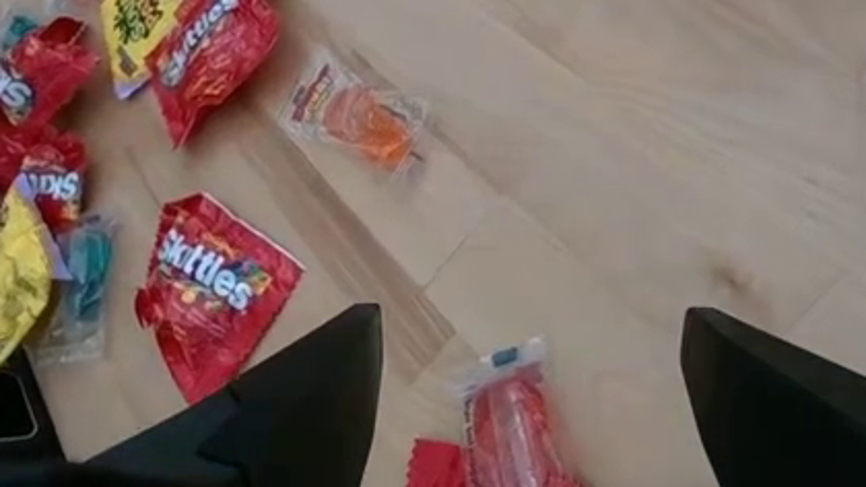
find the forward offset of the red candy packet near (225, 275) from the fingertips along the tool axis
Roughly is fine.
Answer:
15 cm
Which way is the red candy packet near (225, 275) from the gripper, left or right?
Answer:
Left
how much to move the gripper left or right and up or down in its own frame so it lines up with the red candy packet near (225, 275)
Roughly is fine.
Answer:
Left: 11 cm and down: 7 cm
